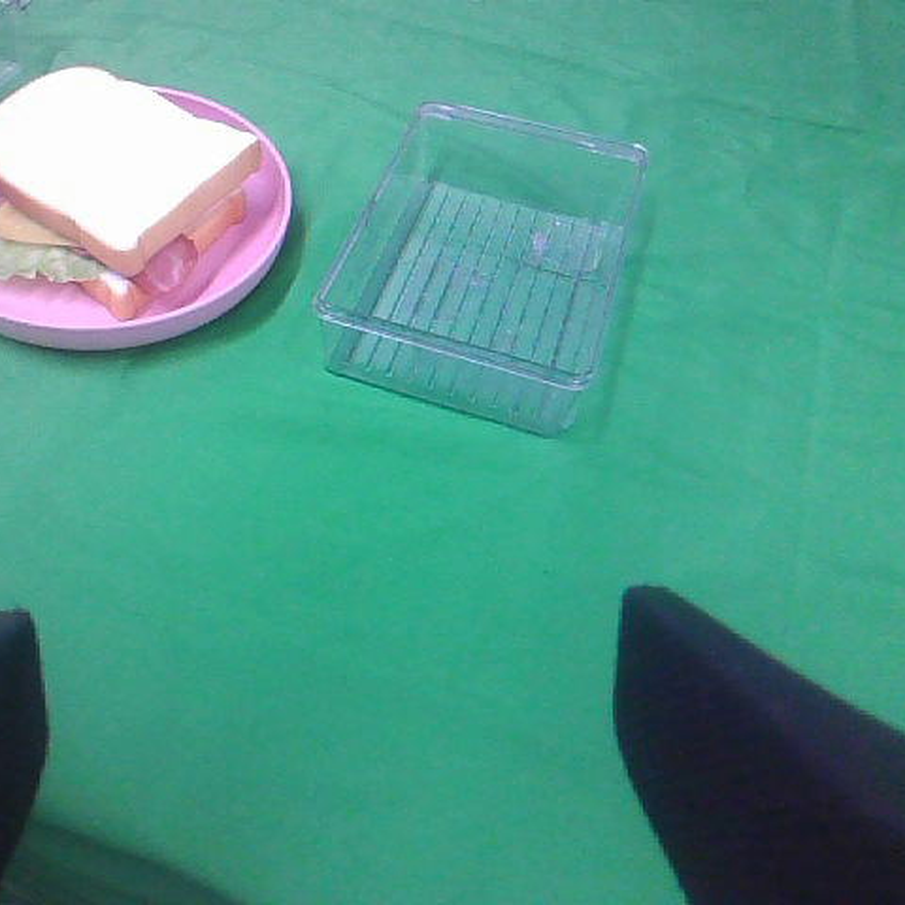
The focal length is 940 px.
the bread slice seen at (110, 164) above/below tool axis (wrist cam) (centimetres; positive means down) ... -2.0
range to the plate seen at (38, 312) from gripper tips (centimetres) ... 39.4
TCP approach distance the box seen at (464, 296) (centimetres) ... 39.5
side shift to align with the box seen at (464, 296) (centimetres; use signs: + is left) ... -8.9
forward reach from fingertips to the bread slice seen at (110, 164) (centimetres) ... 40.3
